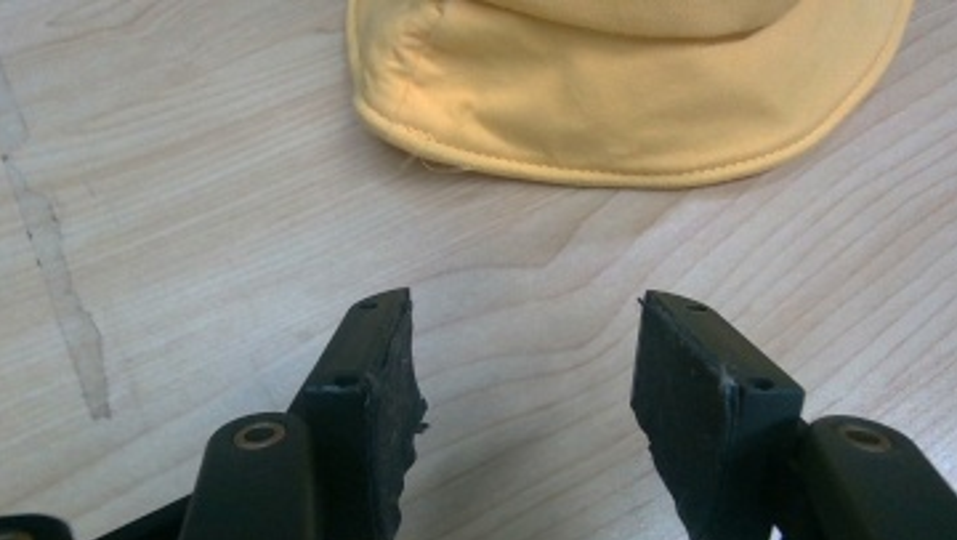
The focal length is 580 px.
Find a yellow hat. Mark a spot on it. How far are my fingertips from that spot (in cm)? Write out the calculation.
Where the fingertips would meet: pixel (522, 357), depth ~ 11.4 cm
Yellow hat: pixel (663, 94), depth ~ 14.7 cm
Ahead = object depth - fingertip depth = 14.7 - 11.4 = 3.3 cm
Right of the fingertips ~ 3.9 cm
Down from the fingertips ~ -6.5 cm
Straight-line distance = sqrt(ahead**2 + right**2 + down**2) = sqrt(3.3**2 + 3.9**2 + (-6.5)**2) = 8.3 cm
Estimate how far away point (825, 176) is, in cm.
16.7
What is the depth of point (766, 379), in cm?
7.5
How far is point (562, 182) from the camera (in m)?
0.17
